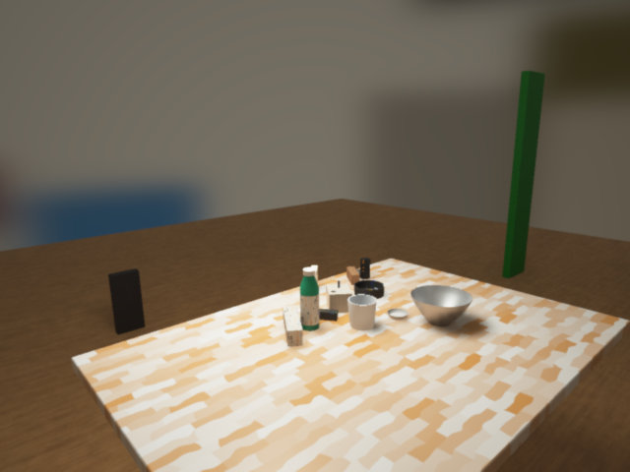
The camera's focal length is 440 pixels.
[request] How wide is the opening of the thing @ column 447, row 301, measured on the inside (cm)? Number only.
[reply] 15.1
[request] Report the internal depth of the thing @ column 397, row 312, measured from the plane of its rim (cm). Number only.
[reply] 1.0
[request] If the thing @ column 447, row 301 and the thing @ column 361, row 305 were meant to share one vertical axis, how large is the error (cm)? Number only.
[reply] 20.5
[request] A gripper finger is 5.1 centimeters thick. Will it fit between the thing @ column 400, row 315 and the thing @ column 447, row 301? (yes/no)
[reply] No.
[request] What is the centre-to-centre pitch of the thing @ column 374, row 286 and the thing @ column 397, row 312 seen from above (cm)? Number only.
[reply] 17.9
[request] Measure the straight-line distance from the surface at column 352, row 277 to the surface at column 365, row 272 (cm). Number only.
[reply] 7.3
